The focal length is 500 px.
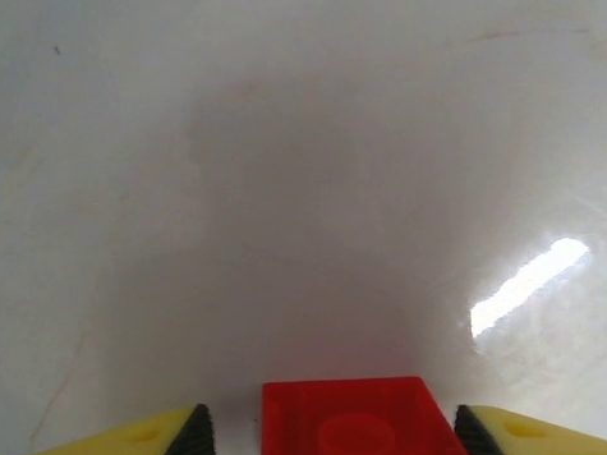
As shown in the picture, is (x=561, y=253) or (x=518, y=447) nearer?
(x=518, y=447)

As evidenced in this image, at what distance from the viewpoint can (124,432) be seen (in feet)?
0.26

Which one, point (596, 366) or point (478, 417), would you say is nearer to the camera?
point (478, 417)

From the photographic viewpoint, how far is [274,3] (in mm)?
85

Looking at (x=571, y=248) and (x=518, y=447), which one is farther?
(x=571, y=248)

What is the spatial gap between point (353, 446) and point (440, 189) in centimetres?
4.7

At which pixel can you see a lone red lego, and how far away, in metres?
[362,451], 0.078 metres

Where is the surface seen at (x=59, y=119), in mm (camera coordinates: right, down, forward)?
(-41, -18, 86)

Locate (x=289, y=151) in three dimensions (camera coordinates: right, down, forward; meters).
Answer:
(-0.002, -0.013, 0.089)

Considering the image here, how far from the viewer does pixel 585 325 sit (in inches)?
3.89

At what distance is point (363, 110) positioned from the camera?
0.291ft

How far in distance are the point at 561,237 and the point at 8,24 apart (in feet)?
0.34

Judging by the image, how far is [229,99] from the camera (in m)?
0.09

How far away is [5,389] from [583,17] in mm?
125

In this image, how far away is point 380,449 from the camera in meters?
0.08

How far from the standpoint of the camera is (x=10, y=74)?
0.275 feet

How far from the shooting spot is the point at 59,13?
83mm
